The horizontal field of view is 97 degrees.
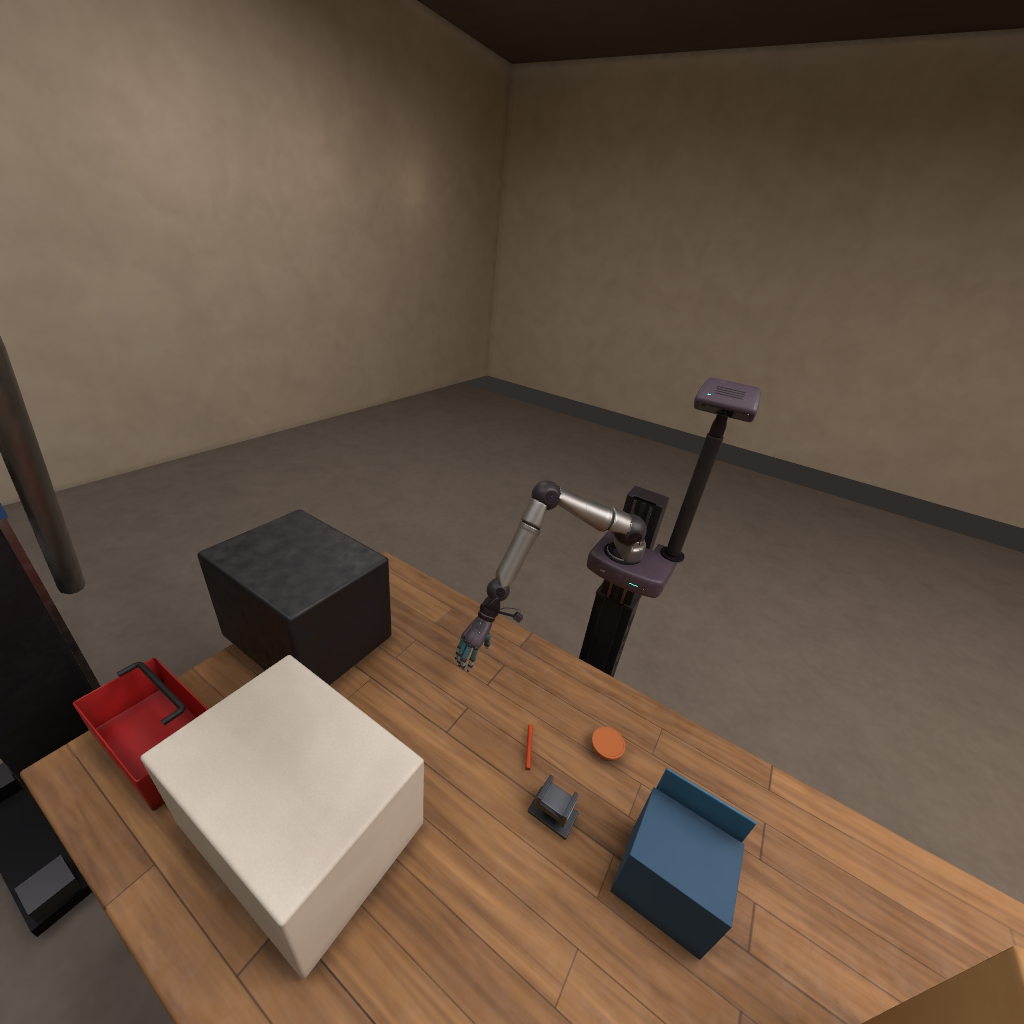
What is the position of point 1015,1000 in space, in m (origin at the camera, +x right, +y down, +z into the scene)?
(0.717, 0.695, 0.636)

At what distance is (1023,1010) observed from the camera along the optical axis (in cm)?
62.1

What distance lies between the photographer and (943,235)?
4574 millimetres

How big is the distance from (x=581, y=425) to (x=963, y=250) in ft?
14.10

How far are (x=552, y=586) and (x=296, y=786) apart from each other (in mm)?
2500

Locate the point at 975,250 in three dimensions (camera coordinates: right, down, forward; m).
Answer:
(4.662, -2.630, 4.498)

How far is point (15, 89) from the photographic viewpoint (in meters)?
2.81

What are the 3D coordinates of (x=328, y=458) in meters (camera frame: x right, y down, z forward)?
(-1.932, -0.563, 4.710)

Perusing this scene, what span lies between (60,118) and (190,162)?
0.79 meters

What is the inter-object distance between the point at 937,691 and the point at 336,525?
4381 millimetres

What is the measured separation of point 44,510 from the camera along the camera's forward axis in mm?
1238

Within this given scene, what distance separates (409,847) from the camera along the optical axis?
3.725 ft

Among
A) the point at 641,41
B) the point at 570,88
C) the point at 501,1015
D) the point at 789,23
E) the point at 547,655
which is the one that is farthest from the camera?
the point at 570,88

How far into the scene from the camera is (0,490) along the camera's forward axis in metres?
3.40

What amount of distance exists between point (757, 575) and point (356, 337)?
5159mm

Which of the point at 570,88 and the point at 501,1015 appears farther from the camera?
the point at 570,88

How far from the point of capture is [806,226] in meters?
5.11

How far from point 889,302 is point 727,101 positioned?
291.0 centimetres

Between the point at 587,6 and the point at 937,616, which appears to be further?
the point at 587,6

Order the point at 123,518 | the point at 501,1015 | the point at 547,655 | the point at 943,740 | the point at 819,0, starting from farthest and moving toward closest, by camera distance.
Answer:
the point at 819,0
the point at 123,518
the point at 943,740
the point at 547,655
the point at 501,1015

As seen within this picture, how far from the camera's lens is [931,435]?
522.2 cm

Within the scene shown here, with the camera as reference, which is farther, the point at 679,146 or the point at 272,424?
the point at 679,146

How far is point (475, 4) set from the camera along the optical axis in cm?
463.8
